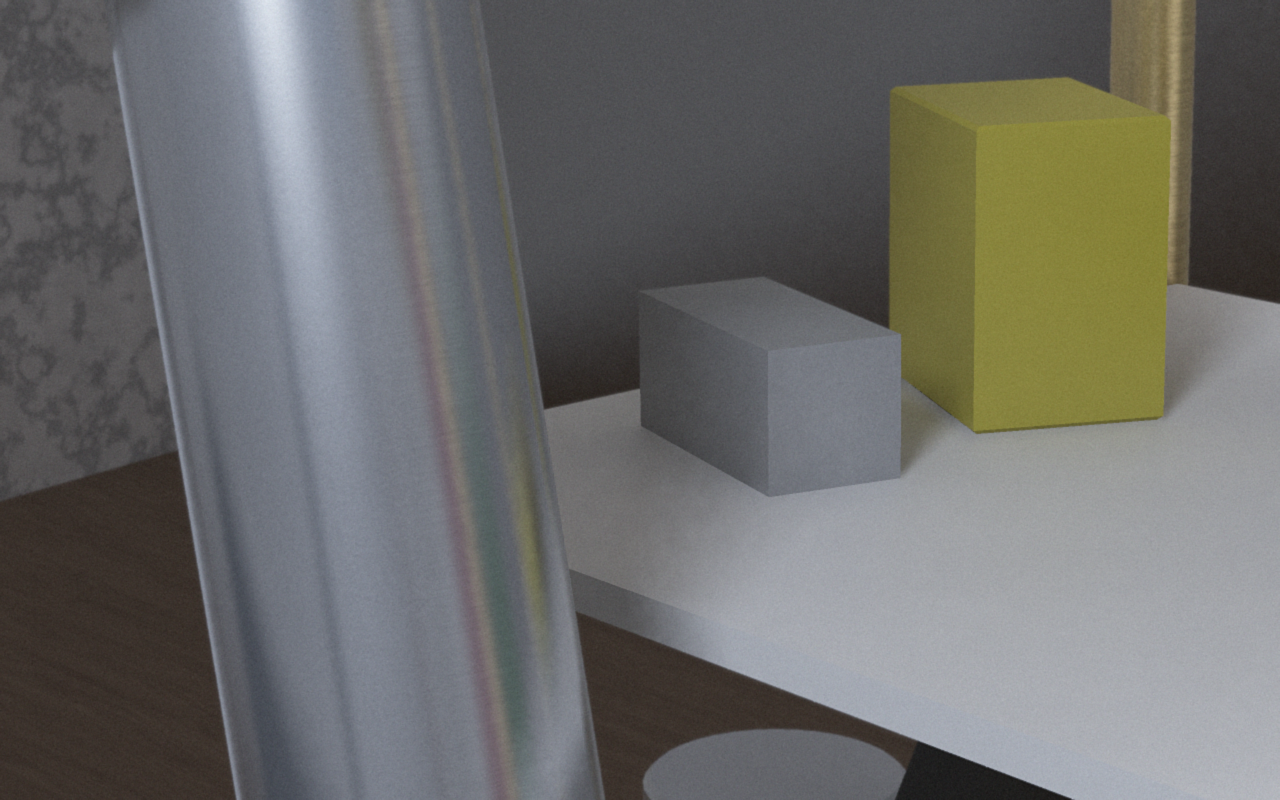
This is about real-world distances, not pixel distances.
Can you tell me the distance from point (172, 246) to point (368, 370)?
32 mm

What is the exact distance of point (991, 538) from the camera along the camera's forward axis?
1.694ft

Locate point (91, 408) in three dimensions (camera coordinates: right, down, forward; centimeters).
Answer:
(-83.1, 1.3, 467.5)

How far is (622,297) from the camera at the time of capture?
14.588ft

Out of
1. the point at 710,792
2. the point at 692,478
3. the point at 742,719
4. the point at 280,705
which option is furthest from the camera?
the point at 742,719

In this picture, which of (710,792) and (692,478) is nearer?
(692,478)

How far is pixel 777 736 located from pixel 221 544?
1.551 feet

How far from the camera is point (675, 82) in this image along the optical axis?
14.114 ft

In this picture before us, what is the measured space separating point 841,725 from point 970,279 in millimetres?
3052

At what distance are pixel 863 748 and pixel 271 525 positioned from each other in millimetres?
474

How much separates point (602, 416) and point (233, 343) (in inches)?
8.22

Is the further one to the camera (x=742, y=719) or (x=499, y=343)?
(x=742, y=719)

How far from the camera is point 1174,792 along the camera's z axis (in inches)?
16.04

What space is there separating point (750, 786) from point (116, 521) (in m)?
3.712

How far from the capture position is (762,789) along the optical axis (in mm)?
822

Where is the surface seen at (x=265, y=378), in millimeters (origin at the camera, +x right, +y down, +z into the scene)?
(-48, -3, 394)

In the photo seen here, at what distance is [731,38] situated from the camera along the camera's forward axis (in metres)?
4.223

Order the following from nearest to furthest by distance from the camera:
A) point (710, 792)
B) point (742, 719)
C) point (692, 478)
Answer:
point (692, 478) → point (710, 792) → point (742, 719)

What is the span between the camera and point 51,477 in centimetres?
463.4

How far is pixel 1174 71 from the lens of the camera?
691 millimetres

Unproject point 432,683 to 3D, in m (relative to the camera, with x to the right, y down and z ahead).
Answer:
(-0.027, 0.036, 0.396)

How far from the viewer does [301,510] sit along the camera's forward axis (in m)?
0.394
